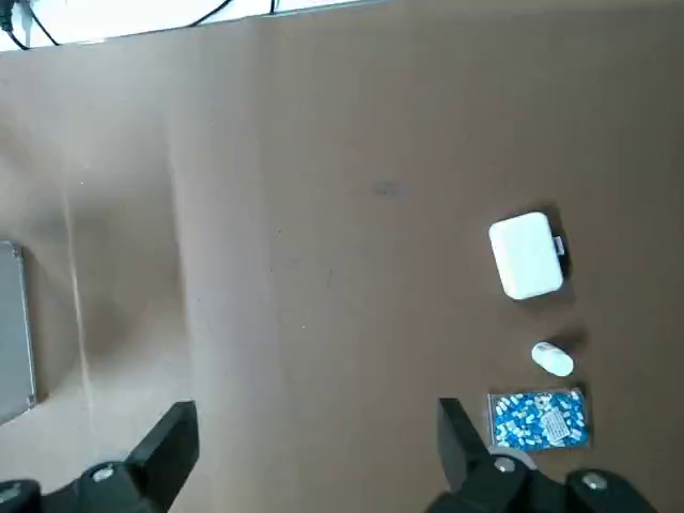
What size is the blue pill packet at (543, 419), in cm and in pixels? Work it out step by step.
True size ≈ 13.3 cm
Edge pixels: (491, 423), (587, 417)
Size in pixels = sqrt((587 - 491)^2 + (423 - 417)^2) = 96 px
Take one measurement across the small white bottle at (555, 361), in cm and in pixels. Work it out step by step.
True size ≈ 5.8 cm
Edge pixels: (534, 347), (571, 371)
Size in pixels = sqrt((571 - 534)^2 + (371 - 347)^2) = 44 px
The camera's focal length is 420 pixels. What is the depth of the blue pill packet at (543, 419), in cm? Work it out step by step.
Depth = focal length * true size / size in pixels = 420 * 13.3 / 96 = 58.2 cm
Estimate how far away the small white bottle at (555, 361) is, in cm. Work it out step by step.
Depth = focal length * true size / size in pixels = 420 * 5.8 / 44 = 55.4 cm
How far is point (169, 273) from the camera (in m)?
0.600
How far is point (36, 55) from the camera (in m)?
0.596
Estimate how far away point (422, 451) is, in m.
0.593
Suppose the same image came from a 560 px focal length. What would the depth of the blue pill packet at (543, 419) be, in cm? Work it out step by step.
Depth = focal length * true size / size in pixels = 560 * 13.3 / 96 = 77.6 cm
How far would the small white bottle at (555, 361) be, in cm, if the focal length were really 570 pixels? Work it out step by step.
Depth = focal length * true size / size in pixels = 570 * 5.8 / 44 = 75.1 cm
